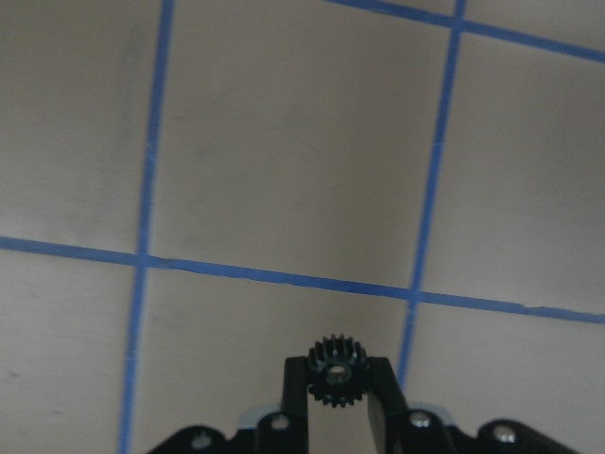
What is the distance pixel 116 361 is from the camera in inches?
14.79

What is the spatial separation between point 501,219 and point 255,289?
23.2 cm

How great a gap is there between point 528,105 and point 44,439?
51.5 centimetres

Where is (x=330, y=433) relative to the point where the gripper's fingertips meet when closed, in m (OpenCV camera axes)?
(0.012, 0.133, 0.246)

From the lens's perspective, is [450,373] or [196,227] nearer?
[196,227]

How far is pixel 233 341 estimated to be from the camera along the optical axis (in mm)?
386

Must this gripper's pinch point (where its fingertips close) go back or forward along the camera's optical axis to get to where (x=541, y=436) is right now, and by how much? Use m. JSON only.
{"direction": "back", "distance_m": 0.056}

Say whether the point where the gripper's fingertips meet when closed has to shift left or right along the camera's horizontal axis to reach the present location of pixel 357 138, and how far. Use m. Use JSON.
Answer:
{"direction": "right", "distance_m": 0.034}

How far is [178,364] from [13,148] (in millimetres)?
221

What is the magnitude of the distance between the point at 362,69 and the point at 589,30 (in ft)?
0.694

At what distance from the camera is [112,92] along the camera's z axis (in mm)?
351

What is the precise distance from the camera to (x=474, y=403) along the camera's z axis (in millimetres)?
420

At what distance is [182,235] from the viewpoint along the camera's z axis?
0.370m

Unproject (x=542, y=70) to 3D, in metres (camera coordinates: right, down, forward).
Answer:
(0.211, -0.139, 0.390)

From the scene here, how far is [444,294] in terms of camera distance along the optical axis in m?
0.404

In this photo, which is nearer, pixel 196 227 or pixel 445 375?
pixel 196 227

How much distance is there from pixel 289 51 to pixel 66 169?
0.205m

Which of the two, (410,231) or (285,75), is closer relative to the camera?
(285,75)

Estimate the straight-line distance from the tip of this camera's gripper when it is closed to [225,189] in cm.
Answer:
24.1

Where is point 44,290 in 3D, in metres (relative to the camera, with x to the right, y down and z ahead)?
(-0.214, 0.053, 0.362)

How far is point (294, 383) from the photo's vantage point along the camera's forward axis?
5.44 inches

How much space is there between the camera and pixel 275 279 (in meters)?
0.384

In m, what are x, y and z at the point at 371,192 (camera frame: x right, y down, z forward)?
(0.059, -0.030, 0.385)

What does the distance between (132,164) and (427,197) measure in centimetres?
25.3

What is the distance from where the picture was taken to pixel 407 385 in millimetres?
410
